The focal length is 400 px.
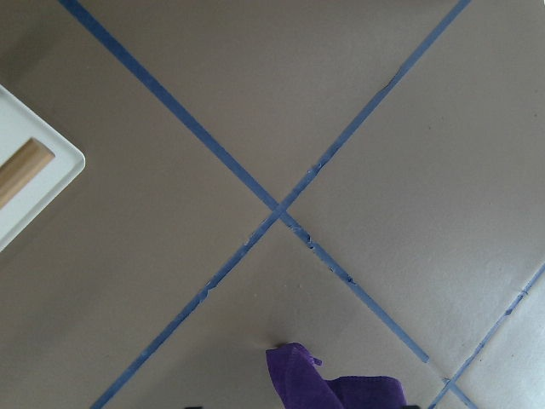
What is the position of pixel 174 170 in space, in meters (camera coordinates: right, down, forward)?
(-0.086, -0.031, 0.344)

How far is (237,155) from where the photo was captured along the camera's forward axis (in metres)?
0.364

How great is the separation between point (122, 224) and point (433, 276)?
0.379 meters

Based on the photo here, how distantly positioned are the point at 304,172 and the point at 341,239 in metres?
0.090

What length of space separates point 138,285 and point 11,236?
4.20 inches

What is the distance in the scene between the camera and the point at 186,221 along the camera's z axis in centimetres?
35.9

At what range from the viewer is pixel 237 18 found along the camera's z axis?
336 millimetres

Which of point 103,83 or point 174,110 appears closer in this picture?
point 103,83

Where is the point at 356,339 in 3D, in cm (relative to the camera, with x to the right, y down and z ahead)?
(10.0, 16.0, 47.7)

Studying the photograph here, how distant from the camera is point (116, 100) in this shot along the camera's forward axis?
31.3 cm

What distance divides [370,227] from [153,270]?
237 millimetres

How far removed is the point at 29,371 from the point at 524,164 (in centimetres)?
60.6

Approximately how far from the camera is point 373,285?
46.8 cm

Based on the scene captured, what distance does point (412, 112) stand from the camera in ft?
1.419

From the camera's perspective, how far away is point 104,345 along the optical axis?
1.166ft

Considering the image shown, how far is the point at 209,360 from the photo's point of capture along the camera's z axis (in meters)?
0.403

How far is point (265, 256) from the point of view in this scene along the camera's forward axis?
0.401 metres

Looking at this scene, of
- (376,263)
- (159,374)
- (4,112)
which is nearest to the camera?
(4,112)

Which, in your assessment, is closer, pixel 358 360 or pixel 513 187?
pixel 358 360

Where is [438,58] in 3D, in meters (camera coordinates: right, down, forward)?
(0.180, -0.161, 0.430)

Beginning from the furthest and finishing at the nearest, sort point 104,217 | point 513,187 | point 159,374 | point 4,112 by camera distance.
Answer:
point 513,187, point 159,374, point 104,217, point 4,112

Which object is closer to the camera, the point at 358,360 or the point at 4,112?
the point at 4,112

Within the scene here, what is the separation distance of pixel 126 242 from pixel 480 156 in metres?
0.421
